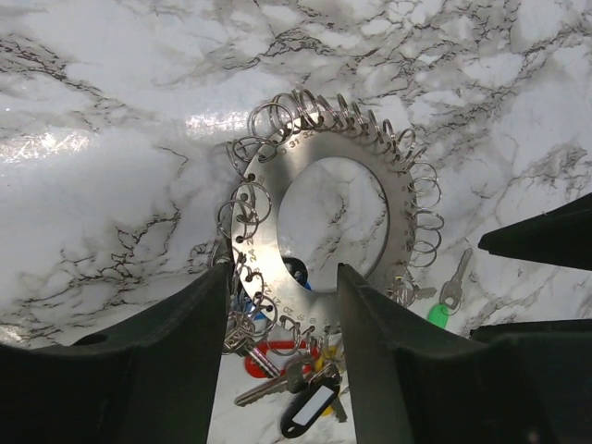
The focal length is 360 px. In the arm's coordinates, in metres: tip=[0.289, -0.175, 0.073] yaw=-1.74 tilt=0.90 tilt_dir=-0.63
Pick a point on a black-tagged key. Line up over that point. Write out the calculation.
Black-tagged key: at (311, 401)
Where the gripper would land: (235, 251)
Error right in the image ~ 0.049 m
Error up in the image ~ -0.103 m
Image right, in the arm's axes = (cos(yaw), sin(yaw)) = (cos(-1.74), sin(-1.74)) = (-0.168, -0.986)
Image up, in the arm's axes = (-sin(yaw), cos(yaw)) = (0.986, -0.168)
Move = error right * image right + error up * image up = 0.049 * (-0.168, -0.986) + (-0.103) * (0.986, -0.168) = (-0.110, -0.031) m
Target = tip + move = (0.289, -0.175) + (-0.110, -0.031) = (0.179, -0.206) m
Length of the move = sqrt((-0.110)**2 + (-0.031)**2) = 0.114 m
Lined up before moving (within 0.02 m)? 0.114 >= 0.02, so no
